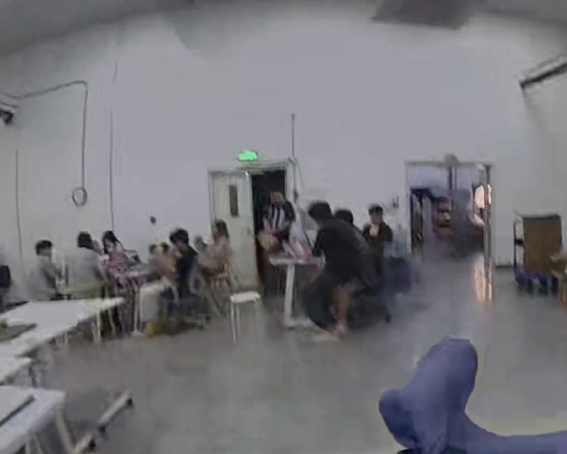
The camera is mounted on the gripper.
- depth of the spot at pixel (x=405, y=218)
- 21.9 feet
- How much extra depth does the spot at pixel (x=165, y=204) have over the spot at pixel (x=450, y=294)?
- 6.4 feet
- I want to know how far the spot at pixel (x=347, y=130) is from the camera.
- 22.1 feet
